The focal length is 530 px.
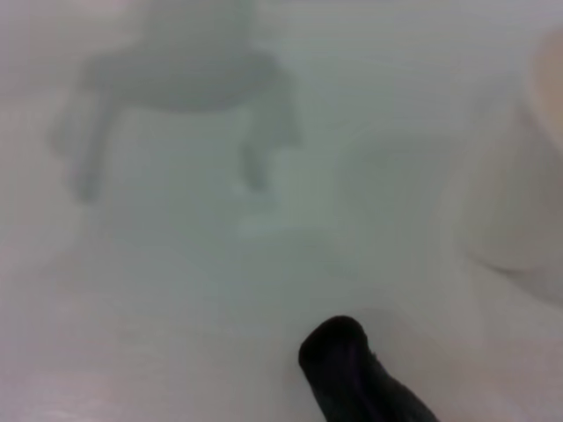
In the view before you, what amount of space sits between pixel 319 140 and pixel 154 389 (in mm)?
143

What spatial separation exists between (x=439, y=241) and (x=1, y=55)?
9.25 inches

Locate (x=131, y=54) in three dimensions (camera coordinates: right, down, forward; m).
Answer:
(-0.082, -0.082, 0.281)

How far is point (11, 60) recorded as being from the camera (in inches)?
10.52

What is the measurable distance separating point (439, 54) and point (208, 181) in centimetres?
16.2

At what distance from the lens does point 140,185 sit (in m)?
0.246

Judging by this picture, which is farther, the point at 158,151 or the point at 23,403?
the point at 158,151

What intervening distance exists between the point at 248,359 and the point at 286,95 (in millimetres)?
140

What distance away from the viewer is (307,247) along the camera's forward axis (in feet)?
0.805

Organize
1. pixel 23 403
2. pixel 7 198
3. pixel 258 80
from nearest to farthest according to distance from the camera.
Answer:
pixel 23 403 < pixel 7 198 < pixel 258 80

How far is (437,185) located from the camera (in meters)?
0.273

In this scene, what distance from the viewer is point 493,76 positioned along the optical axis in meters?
0.316

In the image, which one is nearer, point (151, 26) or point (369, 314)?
point (369, 314)

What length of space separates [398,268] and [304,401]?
0.075m

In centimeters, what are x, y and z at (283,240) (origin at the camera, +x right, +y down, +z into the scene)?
(-0.2, 1.3, 24.5)

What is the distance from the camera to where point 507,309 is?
0.248 metres

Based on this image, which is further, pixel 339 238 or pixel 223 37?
pixel 223 37

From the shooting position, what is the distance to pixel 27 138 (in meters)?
0.248

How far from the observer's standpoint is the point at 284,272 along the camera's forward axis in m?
0.238

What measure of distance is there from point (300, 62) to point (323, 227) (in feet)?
0.333

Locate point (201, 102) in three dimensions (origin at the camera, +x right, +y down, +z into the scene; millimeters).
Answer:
(-44, -56, 274)

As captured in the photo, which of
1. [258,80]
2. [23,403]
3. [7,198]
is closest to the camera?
[23,403]

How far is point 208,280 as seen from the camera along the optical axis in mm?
230
